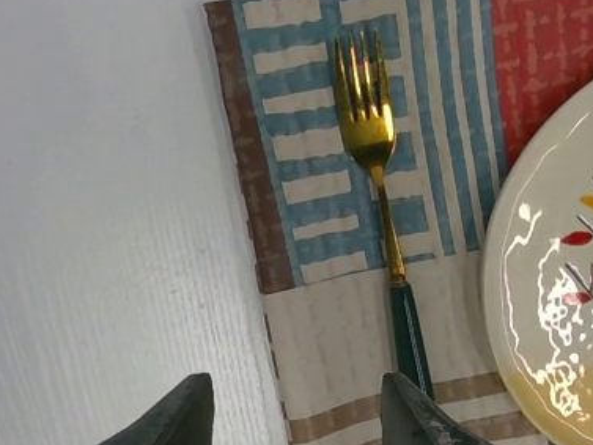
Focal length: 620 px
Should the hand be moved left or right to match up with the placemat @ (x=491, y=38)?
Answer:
right
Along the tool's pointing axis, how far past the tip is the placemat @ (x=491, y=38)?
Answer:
17.9 centimeters
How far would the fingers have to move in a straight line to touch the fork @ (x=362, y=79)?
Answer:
16.9 centimeters
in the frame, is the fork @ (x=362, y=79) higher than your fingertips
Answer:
yes
